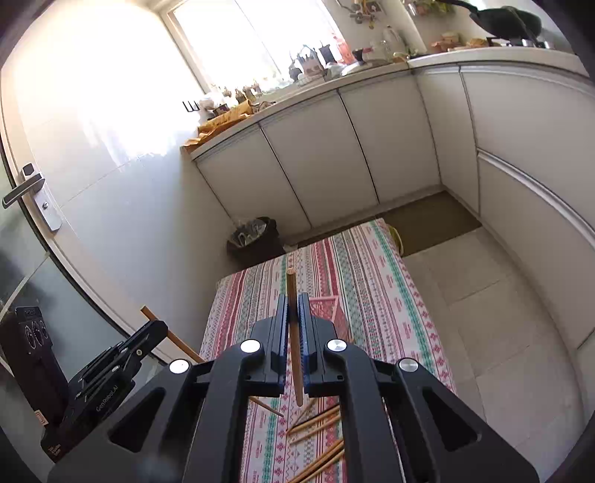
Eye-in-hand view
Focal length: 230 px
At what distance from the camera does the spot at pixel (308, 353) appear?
7.3 cm
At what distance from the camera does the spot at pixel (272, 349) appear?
7.7 cm
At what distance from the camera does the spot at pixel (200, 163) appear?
106.5 cm
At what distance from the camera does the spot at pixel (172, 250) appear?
77.2 cm
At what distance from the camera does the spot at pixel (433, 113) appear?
79.1 cm
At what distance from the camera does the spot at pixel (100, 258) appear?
46.9 cm
